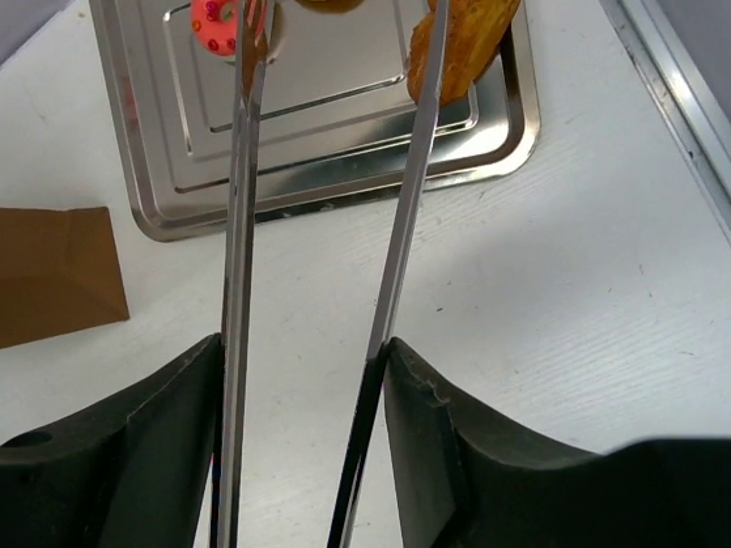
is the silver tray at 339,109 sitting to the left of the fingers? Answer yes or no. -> no
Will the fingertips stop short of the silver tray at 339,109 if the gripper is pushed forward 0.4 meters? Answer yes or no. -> no
